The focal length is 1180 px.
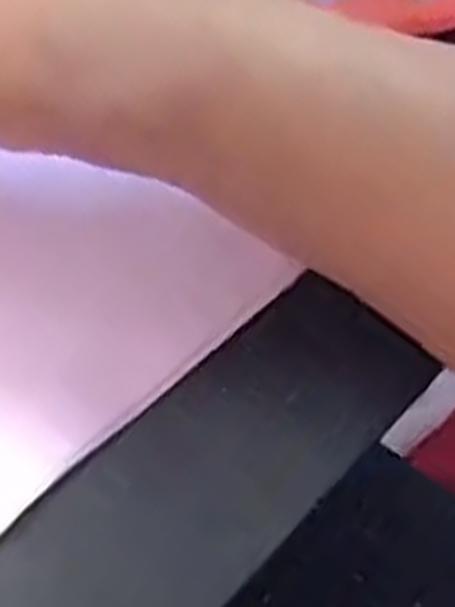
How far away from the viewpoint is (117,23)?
0.777 ft

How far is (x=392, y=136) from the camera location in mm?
274

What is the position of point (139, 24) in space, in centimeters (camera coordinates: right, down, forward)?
(-1.8, -5.7, 24.0)

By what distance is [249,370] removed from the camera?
34.8 centimetres

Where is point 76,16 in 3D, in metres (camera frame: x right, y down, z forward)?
(-0.030, -0.057, 0.233)

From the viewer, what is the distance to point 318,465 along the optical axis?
0.35 metres

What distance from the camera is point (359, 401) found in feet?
1.14

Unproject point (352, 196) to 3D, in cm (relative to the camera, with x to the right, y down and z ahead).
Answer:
(3.0, -2.5, 28.3)

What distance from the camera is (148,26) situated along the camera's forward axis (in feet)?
0.79

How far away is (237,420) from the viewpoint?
349mm

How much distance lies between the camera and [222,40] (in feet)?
0.81

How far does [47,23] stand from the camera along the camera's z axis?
0.23m
